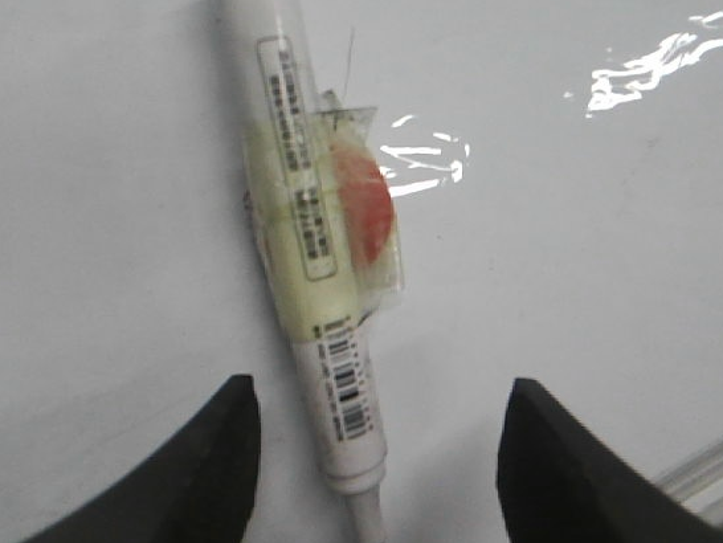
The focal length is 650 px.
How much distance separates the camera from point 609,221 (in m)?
0.164

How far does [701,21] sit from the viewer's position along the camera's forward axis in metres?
0.164

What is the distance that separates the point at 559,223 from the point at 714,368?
6.1 cm

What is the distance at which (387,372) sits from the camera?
0.155 metres

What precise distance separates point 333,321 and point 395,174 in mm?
43

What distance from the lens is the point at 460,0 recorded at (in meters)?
0.148

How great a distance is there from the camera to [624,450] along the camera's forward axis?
0.172 m

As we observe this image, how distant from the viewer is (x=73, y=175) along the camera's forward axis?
13.4cm

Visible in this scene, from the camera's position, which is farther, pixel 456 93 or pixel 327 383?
pixel 456 93

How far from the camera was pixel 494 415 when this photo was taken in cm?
16.2

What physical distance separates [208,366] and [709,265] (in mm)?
130

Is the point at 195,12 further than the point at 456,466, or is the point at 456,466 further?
the point at 456,466

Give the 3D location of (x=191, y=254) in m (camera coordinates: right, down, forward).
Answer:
(-0.036, -0.004, 0.141)

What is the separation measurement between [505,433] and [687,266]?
0.090 meters

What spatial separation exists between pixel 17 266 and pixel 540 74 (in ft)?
0.404

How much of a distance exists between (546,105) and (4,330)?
129 mm

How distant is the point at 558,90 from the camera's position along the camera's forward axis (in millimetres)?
157

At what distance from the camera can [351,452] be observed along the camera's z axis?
5.14 inches

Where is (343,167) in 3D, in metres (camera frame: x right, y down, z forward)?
(-0.003, -0.020, 0.126)

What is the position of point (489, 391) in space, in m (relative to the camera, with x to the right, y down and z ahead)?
(0.031, 0.029, 0.161)

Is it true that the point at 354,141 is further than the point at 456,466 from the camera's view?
No
